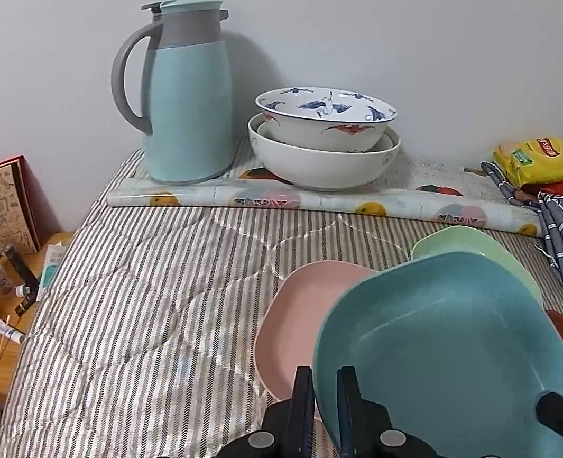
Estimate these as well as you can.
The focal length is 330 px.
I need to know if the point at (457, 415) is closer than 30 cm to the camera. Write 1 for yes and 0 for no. 1
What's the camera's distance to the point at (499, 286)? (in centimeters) about 15 cm
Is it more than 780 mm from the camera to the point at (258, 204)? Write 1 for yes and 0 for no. 0
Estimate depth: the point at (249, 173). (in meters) about 0.45 m
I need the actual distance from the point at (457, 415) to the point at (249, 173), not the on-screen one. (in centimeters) about 39 cm
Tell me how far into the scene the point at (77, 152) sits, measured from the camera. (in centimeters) about 53 cm
